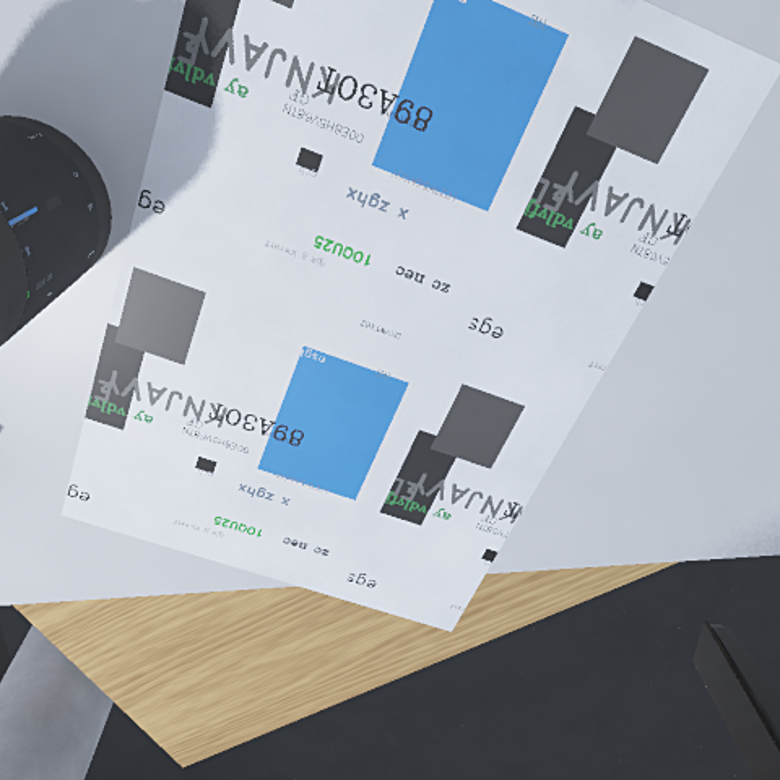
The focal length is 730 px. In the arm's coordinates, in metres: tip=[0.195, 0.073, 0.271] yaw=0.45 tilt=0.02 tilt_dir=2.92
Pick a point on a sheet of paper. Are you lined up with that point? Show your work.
Sheet of paper: pixel (390, 275)
Going straight down, the gripper lands at: (362, 249)
Offset right in the image ≈ 0.012 m
Offset up in the image ≈ -0.011 m
Image right, in the arm's axes = (cos(yaw), sin(yaw)) = (cos(0.45), sin(0.45)) = (0.900, 0.435)
Image up, in the arm's axes = (-sin(yaw), cos(yaw)) = (-0.435, 0.900)
Move = offset right × image right + offset up × image up = 0.012 × (0.900, 0.435) + (-0.011) × (-0.435, 0.900) = (0.016, -0.005) m
Target = tip + move = (0.195, 0.073) + (0.016, -0.005) = (0.211, 0.068) m
Distance to move = √(0.016² + (-0.005)²) = 0.017 m
Lined up (within 0.02 m)? 0.017 < 0.02, so yes
